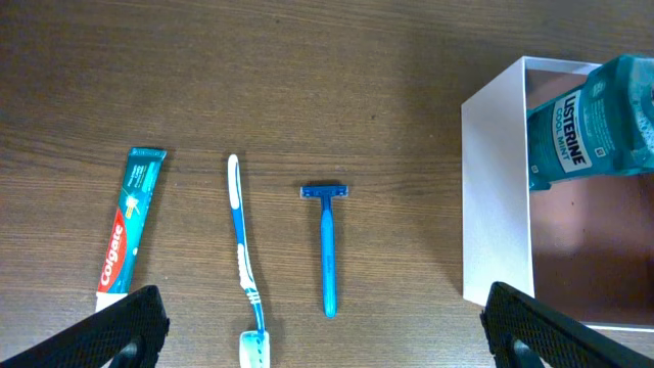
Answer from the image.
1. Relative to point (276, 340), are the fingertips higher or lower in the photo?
The fingertips are higher in the photo.
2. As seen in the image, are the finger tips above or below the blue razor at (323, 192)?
The finger tips appear below the blue razor at (323, 192) in the image.
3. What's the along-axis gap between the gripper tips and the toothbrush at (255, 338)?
About 118 mm.
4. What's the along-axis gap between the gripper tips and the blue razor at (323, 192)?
About 194 mm.
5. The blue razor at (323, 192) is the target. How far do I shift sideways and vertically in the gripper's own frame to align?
The alignment correction needed for the blue razor at (323, 192) in the gripper's frame is 3 mm to the left and 65 mm down.
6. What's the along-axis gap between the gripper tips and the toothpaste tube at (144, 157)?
About 199 mm.
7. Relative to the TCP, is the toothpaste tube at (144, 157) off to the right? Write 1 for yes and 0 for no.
0
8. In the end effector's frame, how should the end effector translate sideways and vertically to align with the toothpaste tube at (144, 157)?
Move 160 mm to the left and 34 mm down.
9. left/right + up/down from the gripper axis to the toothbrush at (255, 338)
The sideways and vertical offset from the gripper's axis to the toothbrush at (255, 338) is 58 mm to the left and 161 mm down.
